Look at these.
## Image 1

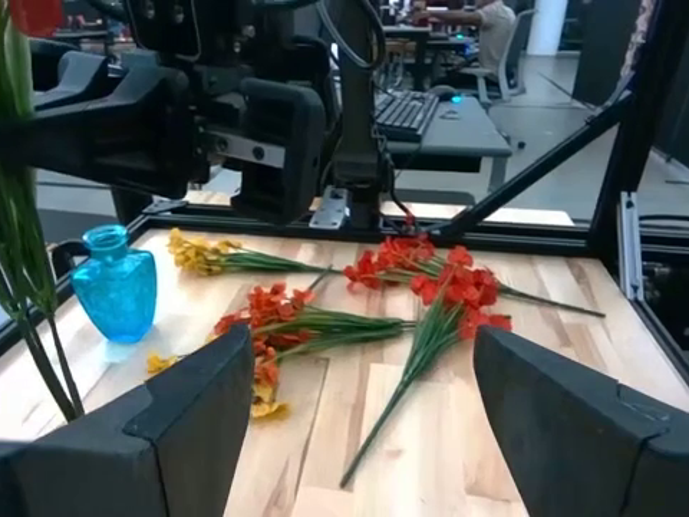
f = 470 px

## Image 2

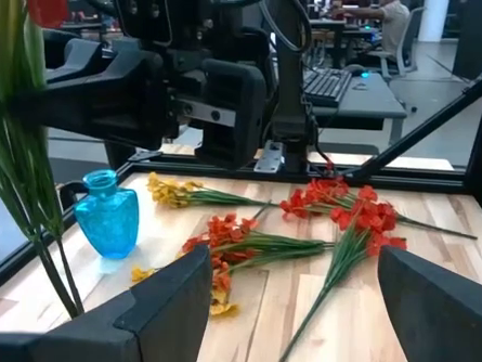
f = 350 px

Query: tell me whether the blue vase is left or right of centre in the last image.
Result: left
